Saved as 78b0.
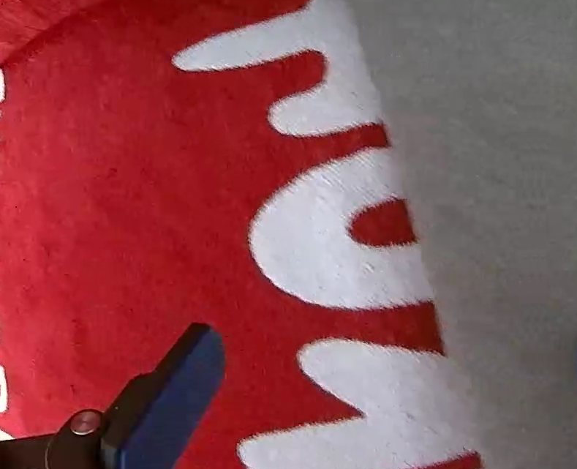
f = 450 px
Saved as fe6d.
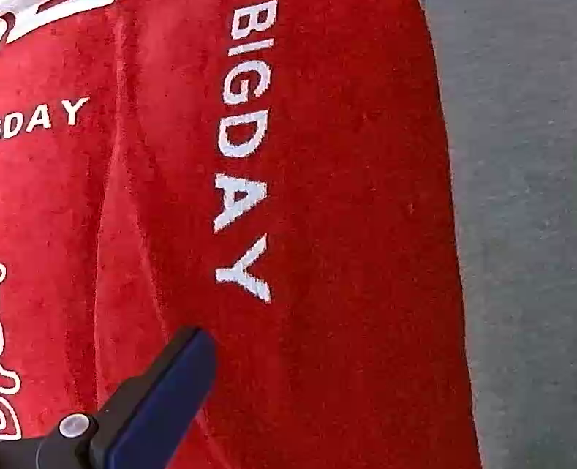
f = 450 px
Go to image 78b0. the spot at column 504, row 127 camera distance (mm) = 135
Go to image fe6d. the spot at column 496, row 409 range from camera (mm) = 151
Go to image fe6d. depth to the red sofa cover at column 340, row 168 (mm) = 232
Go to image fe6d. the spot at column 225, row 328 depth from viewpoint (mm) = 243
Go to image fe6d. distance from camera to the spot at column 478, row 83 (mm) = 167
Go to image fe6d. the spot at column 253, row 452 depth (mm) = 227
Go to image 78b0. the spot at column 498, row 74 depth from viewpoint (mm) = 140
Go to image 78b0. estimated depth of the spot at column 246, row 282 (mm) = 190
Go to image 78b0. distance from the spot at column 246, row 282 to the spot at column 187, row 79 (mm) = 105
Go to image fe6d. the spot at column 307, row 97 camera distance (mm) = 248
